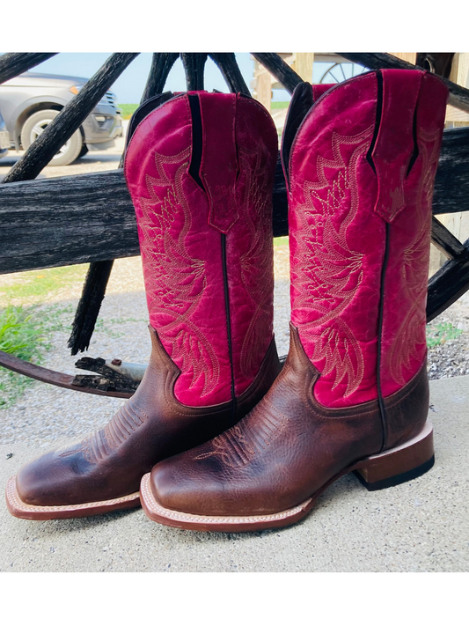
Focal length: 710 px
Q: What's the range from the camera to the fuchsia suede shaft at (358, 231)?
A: 52.2 cm
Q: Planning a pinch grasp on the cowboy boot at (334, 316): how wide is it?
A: 10.7 cm
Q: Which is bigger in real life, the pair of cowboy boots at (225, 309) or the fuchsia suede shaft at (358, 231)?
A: the pair of cowboy boots
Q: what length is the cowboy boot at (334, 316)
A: 37.2 cm
